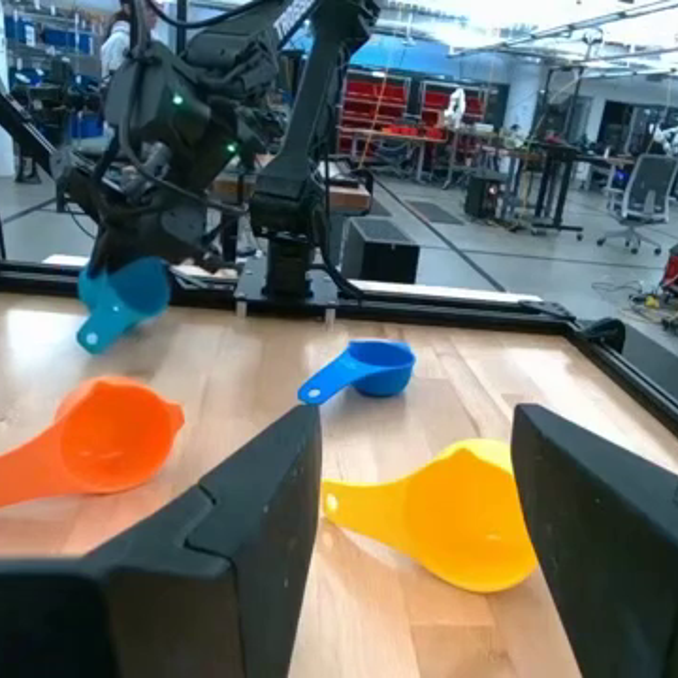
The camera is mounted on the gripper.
how far is the hand from the orange measuring cup at 104,445 at the finger tips
33.7 centimetres
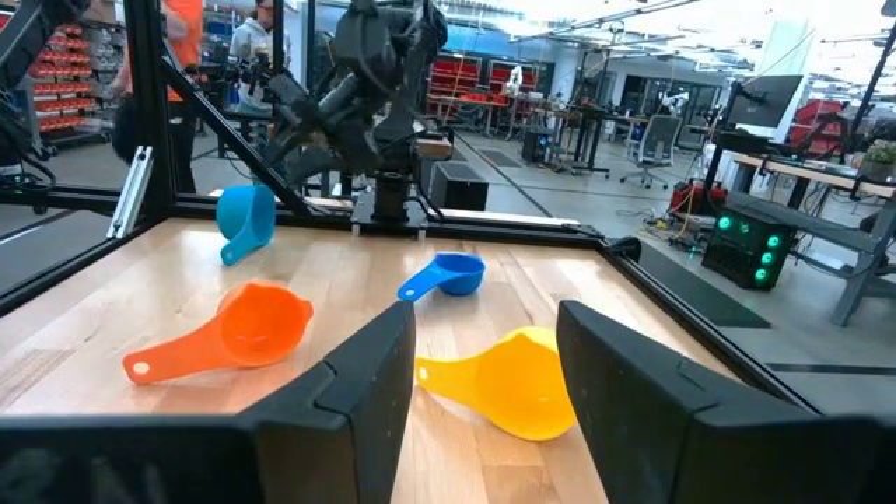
how far is the hand from the handle at 191,354 at the finger tips
33.7 centimetres
